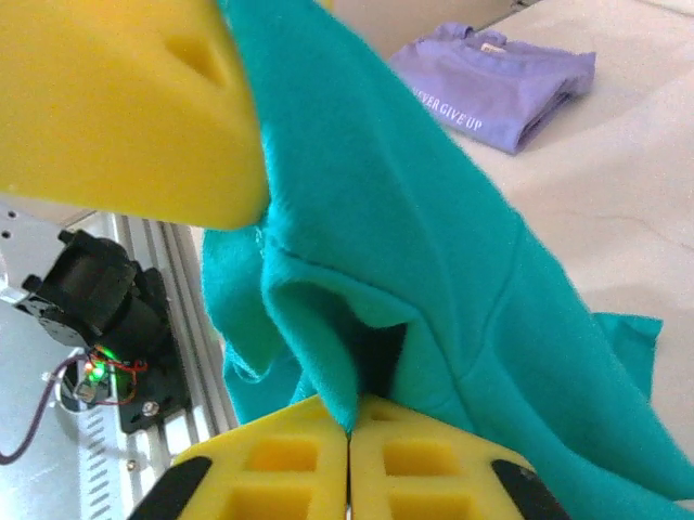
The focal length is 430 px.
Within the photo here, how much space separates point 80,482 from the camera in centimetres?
38.9

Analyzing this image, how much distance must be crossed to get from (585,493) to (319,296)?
0.08 m

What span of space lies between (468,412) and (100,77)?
0.255 ft

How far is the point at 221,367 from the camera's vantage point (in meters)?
0.42

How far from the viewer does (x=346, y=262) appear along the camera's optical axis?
60 millimetres

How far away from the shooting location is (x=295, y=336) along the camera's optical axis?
0.07m

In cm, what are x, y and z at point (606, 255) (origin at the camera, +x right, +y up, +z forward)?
(23.5, 0.4, 38.0)

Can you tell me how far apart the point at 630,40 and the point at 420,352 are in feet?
2.18

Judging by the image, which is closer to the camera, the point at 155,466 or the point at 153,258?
the point at 155,466

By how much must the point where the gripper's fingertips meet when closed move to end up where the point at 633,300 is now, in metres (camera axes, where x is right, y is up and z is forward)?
(0.238, 0.000, 0.256)

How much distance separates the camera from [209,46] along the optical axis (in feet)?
0.15

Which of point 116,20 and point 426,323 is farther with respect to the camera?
point 426,323

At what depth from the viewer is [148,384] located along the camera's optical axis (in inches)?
16.62

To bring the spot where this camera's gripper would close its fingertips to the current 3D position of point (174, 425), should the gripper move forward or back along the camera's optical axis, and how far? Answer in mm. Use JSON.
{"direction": "forward", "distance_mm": 304}

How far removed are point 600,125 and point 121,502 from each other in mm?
613

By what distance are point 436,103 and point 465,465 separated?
0.53 meters

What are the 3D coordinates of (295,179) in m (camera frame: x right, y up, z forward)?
(-0.006, 0.010, 0.052)

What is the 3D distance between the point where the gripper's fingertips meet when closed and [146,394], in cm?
38.8

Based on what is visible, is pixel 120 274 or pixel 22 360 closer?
pixel 120 274

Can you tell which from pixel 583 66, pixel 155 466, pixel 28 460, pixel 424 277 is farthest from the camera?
pixel 583 66

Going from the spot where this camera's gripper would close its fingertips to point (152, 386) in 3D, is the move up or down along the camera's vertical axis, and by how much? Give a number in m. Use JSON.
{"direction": "down", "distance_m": 0.091}

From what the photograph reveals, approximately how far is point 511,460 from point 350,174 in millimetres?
49

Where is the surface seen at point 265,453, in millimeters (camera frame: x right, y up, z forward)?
(-13, -32, 71)

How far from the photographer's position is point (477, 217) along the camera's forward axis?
0.08 metres

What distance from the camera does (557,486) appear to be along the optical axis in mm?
90

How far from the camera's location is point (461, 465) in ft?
0.21

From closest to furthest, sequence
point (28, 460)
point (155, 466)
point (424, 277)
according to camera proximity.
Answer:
point (424, 277), point (155, 466), point (28, 460)
